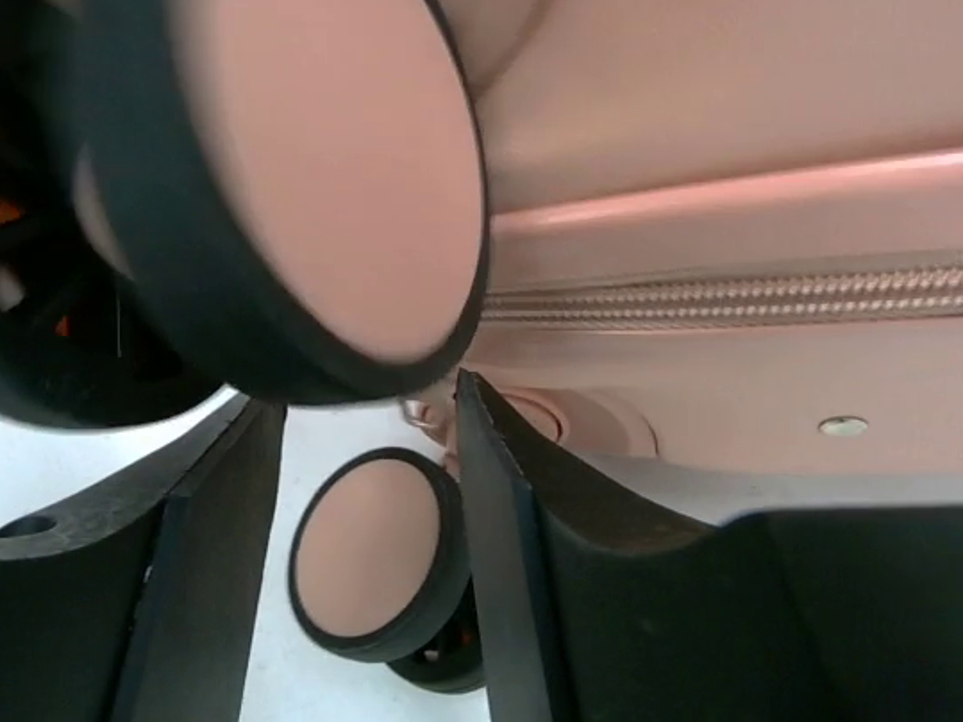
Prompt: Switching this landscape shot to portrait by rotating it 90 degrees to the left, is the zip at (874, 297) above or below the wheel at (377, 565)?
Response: above

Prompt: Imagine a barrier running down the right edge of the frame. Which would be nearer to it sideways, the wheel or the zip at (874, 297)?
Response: the zip

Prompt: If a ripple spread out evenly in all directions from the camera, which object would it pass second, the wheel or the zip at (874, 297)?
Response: the wheel

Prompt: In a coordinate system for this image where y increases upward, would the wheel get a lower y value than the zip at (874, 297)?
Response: yes

